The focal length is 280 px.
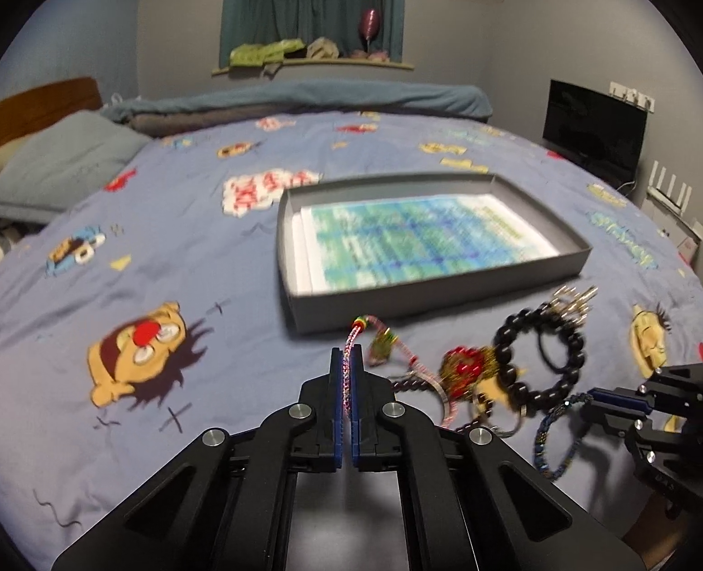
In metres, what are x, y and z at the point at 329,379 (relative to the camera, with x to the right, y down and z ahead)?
(-0.008, 0.034, 0.097)

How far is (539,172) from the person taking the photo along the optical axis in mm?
510

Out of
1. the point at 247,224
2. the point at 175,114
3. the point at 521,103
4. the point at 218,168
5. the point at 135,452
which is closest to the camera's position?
the point at 135,452

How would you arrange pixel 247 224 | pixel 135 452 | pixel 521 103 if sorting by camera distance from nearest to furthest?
pixel 135 452 < pixel 247 224 < pixel 521 103

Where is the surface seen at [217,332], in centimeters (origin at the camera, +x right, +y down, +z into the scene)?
(-9.5, 3.3, 18.0)

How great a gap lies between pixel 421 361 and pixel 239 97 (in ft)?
3.865

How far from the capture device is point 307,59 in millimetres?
1642

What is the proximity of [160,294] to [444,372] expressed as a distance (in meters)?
0.240

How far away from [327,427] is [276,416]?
0.050ft

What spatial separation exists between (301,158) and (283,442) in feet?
1.690

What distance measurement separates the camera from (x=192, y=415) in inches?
5.09

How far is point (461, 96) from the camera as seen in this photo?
40.28 inches

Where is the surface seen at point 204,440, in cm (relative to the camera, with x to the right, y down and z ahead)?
(-4.1, 4.3, 6.1)

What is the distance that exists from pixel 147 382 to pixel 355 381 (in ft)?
0.483

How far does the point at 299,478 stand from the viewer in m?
0.113

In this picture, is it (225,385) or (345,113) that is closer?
(225,385)

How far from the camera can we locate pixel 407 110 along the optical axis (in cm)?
102.7

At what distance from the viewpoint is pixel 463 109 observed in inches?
41.11

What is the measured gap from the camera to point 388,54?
1.771 metres

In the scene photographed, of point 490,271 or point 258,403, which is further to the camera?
point 490,271

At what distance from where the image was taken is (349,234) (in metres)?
0.282

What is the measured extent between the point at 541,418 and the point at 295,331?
7.11 inches

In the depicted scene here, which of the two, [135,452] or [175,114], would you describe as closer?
[135,452]
